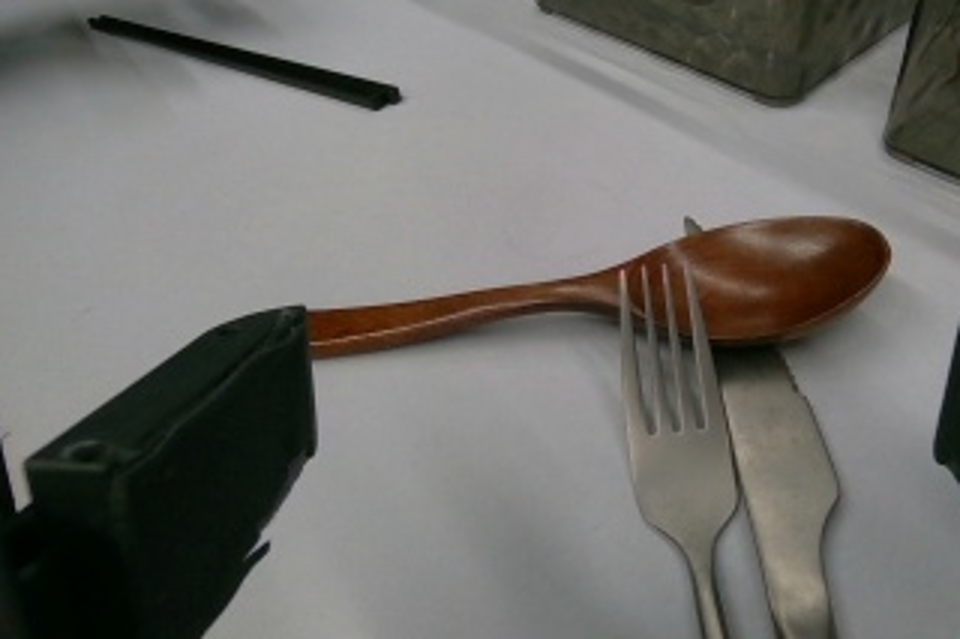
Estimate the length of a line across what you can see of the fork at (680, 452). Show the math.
Real size ≈ 2.3 cm
Edges: (630, 461), (728, 445)
Size in pixels = √((728 − 630)² + (461 − 445)²) = 99 px
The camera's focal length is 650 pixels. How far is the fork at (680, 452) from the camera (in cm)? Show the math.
Distance from the camera = focal length × real size ÷ size in pixels = 650 × 2.3 ÷ 99 = 15.1 cm
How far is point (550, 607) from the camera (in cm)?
13.5
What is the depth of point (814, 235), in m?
0.165
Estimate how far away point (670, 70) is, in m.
0.266
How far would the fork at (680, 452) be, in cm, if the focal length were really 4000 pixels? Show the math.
Distance from the camera = focal length × real size ÷ size in pixels = 4000 × 2.3 ÷ 99 = 92.9 cm
